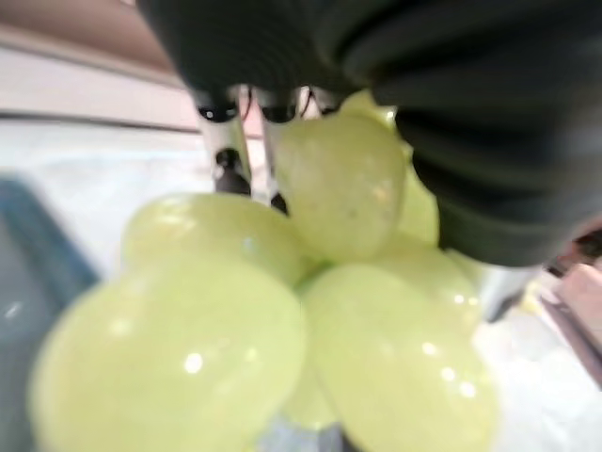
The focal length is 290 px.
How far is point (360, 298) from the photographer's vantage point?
7.5 centimetres

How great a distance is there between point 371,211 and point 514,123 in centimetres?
3.5

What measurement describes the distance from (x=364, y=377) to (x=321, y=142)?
0.059 m

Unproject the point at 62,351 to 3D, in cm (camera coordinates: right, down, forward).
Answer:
(-4.1, 1.8, 4.9)

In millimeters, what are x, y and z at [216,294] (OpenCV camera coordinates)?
(-19, 10, 61)

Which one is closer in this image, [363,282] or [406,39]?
[406,39]

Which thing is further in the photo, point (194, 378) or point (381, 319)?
point (381, 319)

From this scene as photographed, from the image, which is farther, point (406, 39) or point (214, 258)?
point (214, 258)

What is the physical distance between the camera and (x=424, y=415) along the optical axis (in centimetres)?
6.5

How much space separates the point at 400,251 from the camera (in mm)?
83

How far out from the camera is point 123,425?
0.045 metres

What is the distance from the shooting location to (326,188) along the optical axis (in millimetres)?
74

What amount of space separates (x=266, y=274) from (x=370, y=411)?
1.68 inches

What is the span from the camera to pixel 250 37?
0.207 ft

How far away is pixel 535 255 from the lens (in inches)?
2.53

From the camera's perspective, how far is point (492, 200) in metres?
0.056

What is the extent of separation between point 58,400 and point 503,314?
98 mm

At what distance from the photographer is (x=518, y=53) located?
1.64 inches

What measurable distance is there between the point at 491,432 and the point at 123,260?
0.362ft

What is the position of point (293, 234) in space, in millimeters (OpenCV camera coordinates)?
(-5, -3, 94)

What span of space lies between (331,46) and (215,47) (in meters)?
0.028
